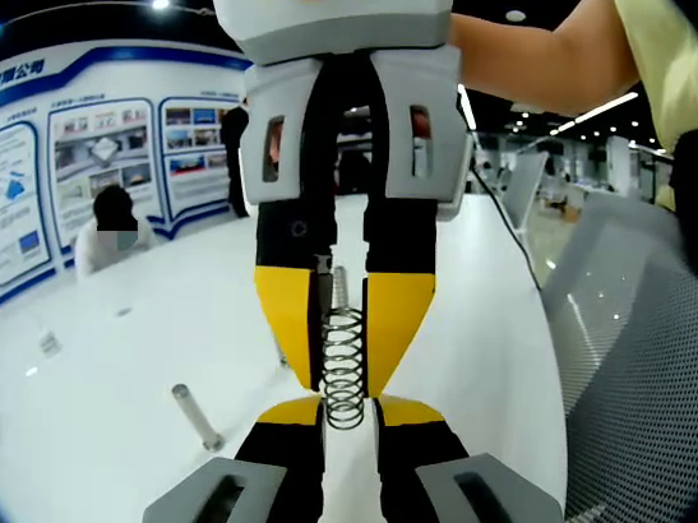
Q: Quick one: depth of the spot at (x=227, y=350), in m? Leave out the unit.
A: 0.259
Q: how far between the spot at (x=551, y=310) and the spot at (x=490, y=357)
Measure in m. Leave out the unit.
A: 0.166
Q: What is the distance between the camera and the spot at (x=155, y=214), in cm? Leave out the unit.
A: 176.3
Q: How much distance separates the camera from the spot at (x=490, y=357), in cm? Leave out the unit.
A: 21.4
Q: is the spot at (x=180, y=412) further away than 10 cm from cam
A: yes
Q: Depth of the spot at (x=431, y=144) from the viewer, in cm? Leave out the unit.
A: 7.7
